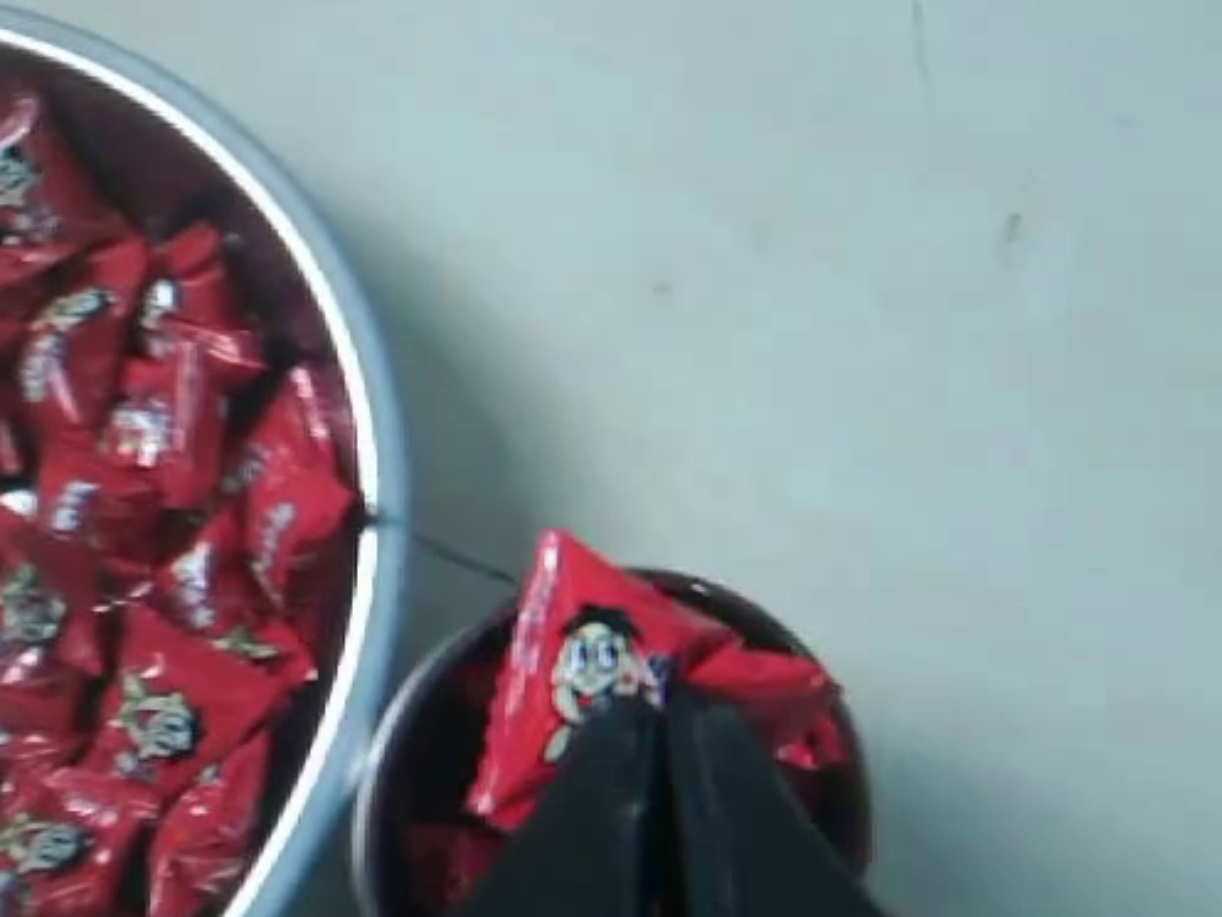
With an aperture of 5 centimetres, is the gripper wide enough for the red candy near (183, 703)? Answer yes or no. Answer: yes
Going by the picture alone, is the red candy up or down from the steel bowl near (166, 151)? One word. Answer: down
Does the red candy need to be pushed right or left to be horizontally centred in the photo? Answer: right
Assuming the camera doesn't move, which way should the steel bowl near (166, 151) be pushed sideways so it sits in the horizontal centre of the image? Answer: right
